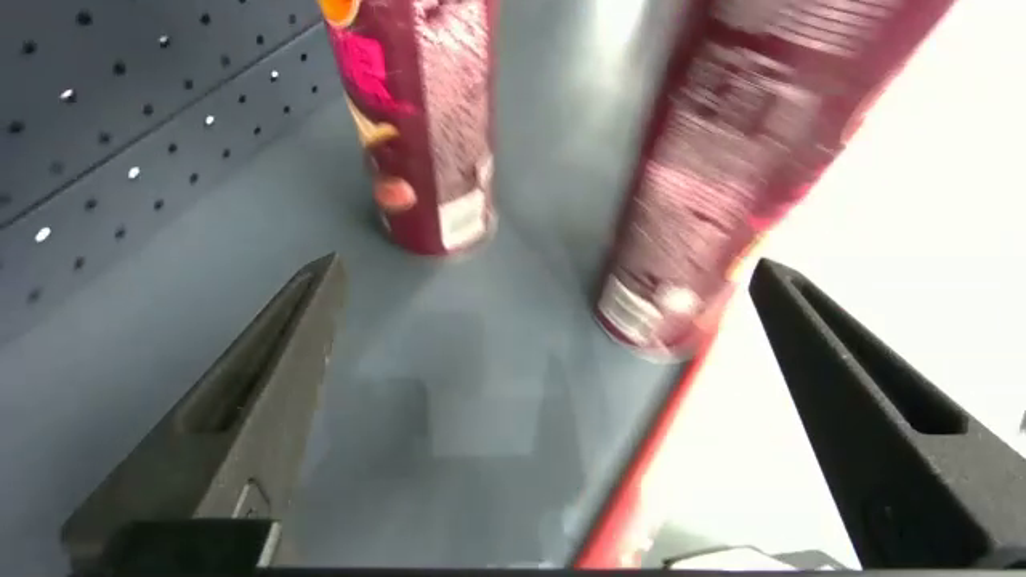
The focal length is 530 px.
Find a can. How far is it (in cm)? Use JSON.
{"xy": [781, 69], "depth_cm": 14.3}
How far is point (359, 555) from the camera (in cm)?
23.2
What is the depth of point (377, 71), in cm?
20.0
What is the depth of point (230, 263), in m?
0.317
